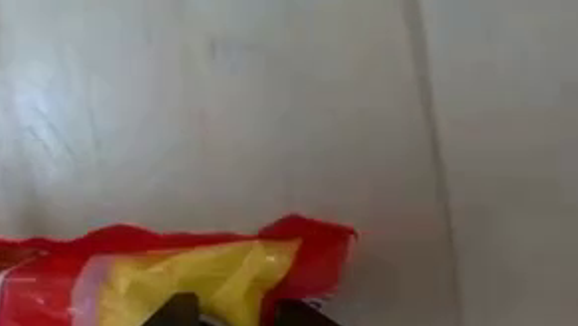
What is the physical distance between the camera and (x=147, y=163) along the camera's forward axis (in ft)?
0.448

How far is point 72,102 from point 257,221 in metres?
0.052

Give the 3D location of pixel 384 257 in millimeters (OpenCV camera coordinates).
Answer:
(16, 17, 119)

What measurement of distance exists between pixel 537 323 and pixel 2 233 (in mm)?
123

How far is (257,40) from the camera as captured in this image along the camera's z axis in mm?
123

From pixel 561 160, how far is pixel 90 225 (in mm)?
96

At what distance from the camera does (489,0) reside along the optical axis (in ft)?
0.353

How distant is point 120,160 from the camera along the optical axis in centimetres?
13.9

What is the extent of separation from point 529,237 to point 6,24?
120 millimetres

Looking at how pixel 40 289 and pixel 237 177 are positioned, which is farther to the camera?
pixel 237 177

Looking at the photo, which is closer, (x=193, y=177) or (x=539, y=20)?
(x=539, y=20)

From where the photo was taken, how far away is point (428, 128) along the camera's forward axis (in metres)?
0.113

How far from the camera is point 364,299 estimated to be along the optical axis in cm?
12.1

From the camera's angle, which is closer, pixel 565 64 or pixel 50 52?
pixel 565 64

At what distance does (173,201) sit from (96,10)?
0.145ft

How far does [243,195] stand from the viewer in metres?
0.128

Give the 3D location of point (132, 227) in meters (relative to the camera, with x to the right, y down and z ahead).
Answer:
(-0.035, 0.014, 0.140)

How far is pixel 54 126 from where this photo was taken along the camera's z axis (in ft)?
0.477

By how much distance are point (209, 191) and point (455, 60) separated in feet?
0.170

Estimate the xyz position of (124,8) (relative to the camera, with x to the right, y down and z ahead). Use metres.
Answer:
(-0.035, -0.032, 0.134)

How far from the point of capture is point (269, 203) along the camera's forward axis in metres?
0.126
